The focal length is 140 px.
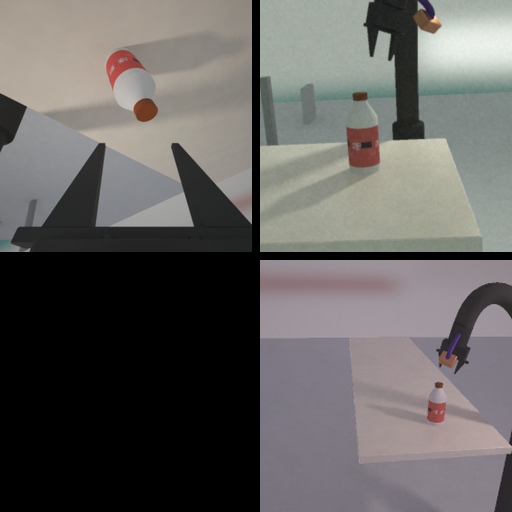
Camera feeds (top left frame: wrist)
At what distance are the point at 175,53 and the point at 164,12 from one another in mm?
81

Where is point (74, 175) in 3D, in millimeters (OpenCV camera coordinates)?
(-695, 670, 1852)

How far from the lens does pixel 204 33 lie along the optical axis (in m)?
0.28

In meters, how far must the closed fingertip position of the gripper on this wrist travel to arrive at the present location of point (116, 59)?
0.18

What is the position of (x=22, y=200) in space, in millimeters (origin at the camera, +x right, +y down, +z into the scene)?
(-1508, 1076, 1979)

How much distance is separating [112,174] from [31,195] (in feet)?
3.90

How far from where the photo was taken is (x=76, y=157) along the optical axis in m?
1.58

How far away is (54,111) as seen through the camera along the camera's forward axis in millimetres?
328

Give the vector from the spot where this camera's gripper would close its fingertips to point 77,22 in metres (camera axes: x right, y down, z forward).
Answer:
(-0.088, -0.184, 0.116)

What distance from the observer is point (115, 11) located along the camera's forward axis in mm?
224

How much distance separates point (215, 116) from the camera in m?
0.51

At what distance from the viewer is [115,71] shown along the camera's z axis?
0.709 feet

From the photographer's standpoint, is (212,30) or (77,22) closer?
(77,22)

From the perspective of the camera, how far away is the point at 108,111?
368mm

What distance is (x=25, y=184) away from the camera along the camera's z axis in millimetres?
1716

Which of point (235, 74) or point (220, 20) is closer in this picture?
point (220, 20)

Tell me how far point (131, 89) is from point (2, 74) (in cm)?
24.6

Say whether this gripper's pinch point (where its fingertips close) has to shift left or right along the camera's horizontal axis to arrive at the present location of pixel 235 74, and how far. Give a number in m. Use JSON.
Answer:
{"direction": "right", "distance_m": 0.300}

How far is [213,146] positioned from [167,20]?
0.65 m

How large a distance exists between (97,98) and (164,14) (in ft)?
0.70

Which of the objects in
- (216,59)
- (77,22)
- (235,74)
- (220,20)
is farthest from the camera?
(235,74)

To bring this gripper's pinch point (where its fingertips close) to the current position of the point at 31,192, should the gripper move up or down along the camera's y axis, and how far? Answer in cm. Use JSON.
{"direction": "down", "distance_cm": 91.8}

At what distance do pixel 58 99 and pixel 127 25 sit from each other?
208 mm

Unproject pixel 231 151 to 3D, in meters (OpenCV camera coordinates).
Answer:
(0.621, 0.150, 0.805)

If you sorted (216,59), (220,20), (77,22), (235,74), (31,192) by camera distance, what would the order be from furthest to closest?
(31,192) > (235,74) > (216,59) > (220,20) > (77,22)

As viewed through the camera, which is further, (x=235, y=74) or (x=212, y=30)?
(x=235, y=74)

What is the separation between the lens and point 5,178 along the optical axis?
5.024ft
